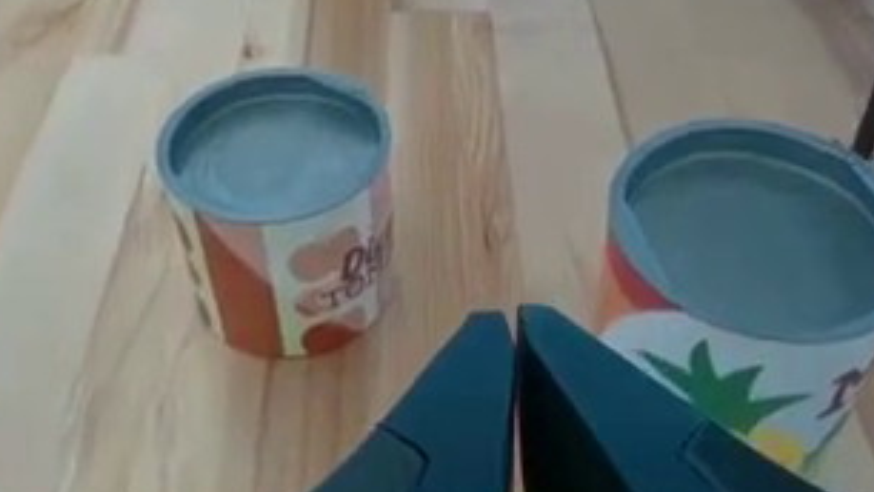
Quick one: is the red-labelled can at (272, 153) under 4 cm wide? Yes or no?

no

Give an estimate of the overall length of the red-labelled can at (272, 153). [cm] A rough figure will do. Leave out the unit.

8

